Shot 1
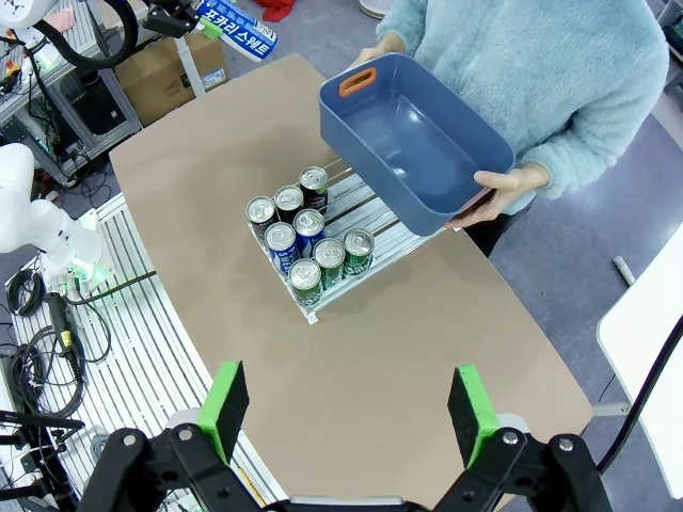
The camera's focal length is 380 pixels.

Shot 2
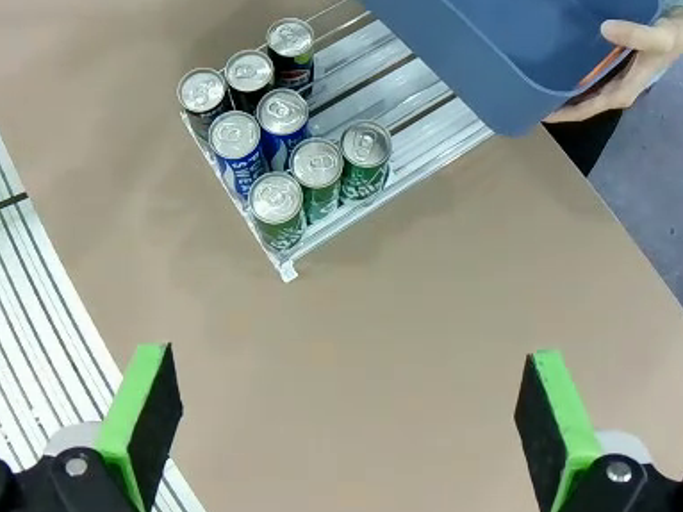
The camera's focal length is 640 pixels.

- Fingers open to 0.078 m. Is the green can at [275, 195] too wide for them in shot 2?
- nope
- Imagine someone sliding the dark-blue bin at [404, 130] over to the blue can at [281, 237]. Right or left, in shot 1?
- left
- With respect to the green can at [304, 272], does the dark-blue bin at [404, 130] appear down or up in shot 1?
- up
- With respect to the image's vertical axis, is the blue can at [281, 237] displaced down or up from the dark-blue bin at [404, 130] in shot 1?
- down
